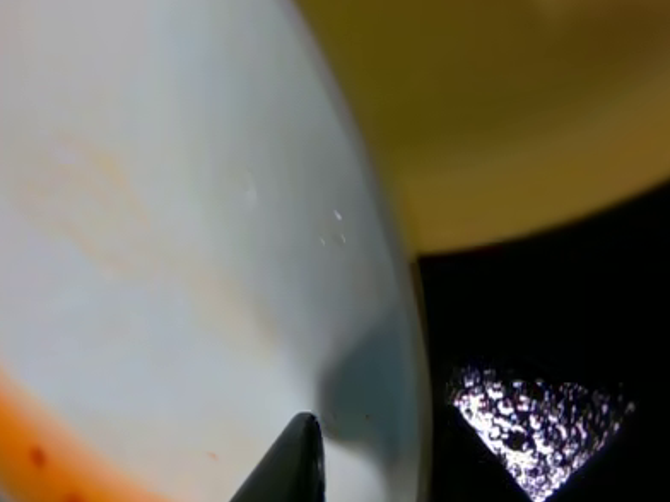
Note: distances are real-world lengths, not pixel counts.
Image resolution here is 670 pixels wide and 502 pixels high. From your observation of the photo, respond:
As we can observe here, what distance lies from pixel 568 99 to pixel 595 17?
0.043 ft

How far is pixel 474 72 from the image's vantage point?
0.310ft

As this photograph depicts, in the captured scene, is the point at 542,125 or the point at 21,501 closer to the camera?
the point at 542,125

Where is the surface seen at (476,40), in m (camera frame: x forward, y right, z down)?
(0.093, 0.024, -0.036)

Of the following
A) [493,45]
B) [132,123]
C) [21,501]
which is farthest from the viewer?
[21,501]

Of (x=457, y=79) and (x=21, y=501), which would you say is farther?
(x=21, y=501)

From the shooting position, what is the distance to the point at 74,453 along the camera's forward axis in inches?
5.82

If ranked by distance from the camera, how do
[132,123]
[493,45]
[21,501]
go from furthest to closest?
1. [21,501]
2. [132,123]
3. [493,45]

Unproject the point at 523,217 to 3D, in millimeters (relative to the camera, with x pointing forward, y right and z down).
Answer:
(98, 34, -6)

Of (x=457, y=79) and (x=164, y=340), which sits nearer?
(x=457, y=79)

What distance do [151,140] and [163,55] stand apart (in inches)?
0.67

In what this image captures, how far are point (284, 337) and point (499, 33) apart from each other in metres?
0.070

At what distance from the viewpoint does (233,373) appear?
12.2 cm

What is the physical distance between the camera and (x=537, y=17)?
88 millimetres

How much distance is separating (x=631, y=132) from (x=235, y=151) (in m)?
0.071

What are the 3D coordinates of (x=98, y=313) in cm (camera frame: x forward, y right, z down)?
(13.4, -5.6, 1.5)

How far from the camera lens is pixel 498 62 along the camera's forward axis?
0.092m

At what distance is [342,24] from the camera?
0.100 metres

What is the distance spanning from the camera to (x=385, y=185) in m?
0.105

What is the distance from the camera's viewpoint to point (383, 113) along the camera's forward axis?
10.2cm

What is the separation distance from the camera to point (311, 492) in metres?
0.080

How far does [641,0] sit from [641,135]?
0.021 metres
